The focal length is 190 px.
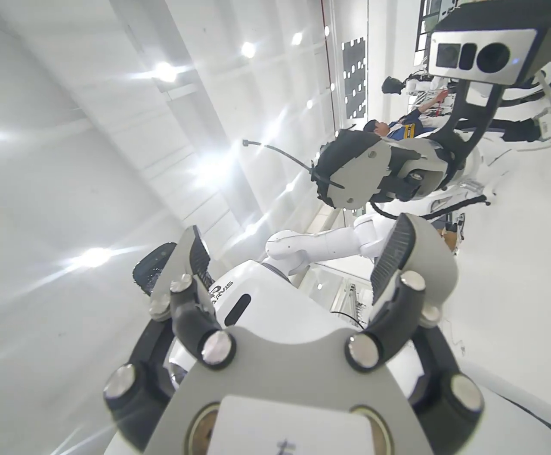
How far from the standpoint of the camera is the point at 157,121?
3444 mm

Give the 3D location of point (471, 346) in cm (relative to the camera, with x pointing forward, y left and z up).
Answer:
(252.0, -235.0, -174.8)

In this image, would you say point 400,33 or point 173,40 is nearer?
point 173,40

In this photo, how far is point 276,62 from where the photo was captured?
5.023m

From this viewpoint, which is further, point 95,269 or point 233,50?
point 233,50

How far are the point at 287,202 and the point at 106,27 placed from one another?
4998 millimetres

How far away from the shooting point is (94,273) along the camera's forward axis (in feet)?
10.183

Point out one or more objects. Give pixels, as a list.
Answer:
- zip tie (294, 160)

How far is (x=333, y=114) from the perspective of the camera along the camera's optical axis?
7.252 meters

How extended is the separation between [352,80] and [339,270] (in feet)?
20.849

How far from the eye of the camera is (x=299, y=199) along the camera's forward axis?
6.776 m

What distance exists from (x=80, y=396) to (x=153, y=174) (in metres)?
3.991

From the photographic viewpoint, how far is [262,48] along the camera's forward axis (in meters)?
4.691

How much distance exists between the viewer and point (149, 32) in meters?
3.232

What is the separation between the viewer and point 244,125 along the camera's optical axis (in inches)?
188.50

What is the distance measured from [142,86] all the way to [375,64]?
6188 millimetres

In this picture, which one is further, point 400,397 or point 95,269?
point 95,269

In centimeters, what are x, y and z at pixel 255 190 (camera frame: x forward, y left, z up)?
(539.5, 102.7, 62.2)
